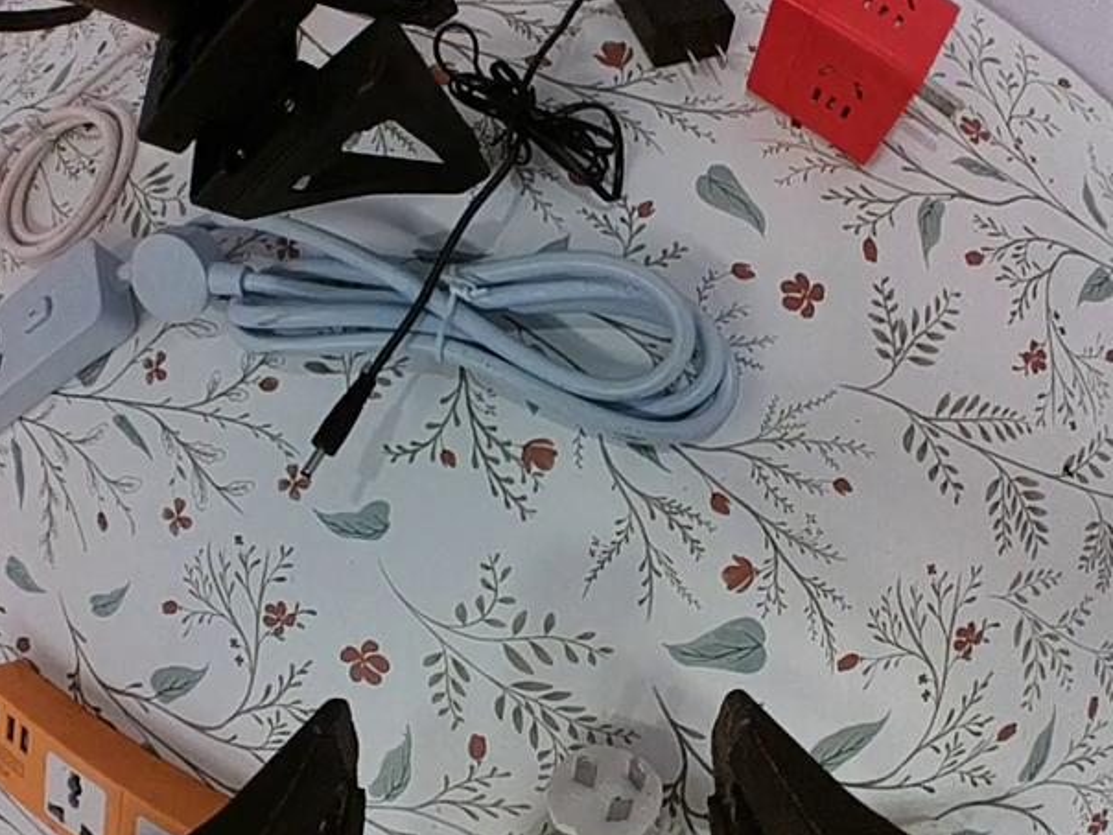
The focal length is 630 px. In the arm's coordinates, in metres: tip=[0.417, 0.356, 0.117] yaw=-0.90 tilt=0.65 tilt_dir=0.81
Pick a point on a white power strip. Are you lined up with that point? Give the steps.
White power strip: pixel (70, 316)
Going straight down, the gripper lands at: (564, 634)
Gap right in the image: about -0.193 m
Gap up in the image: about 0.114 m
Image right, in the arm's axes = (cos(yaw), sin(yaw)) = (cos(-0.90), sin(-0.90)) = (0.622, -0.783)
Image up, in the arm's axes = (-sin(yaw), cos(yaw)) = (0.783, 0.622)
Move = gap right * image right + gap up * image up = -0.193 * (0.622, -0.783) + 0.114 * (0.783, 0.622) = (-0.031, 0.222) m
Goal = tip + move = (0.417, 0.356) + (-0.031, 0.222) = (0.386, 0.578) m
Distance to move = sqrt((-0.031)^2 + 0.222^2) = 0.224 m
Lined up (within 0.02 m)? 0.224 >= 0.02, so no
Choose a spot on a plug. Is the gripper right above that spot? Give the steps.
Plug: pixel (680, 21)
Going straight down, the gripper lands at: (564, 634)
Gap right in the image: about 0.054 m
Gap up in the image: about 0.221 m
Image right, in the arm's axes = (cos(yaw), sin(yaw)) = (cos(-0.90), sin(-0.90)) = (0.622, -0.783)
Image up, in the arm's axes = (-sin(yaw), cos(yaw)) = (0.783, 0.622)
Move = gap right * image right + gap up * image up = 0.054 * (0.622, -0.783) + 0.221 * (0.783, 0.622) = (0.207, 0.095) m
Goal = tip + move = (0.417, 0.356) + (0.207, 0.095) = (0.624, 0.451) m
Distance to move = sqrt(0.207^2 + 0.095^2) = 0.228 m
Lined up (within 0.02 m)? 0.228 >= 0.02, so no
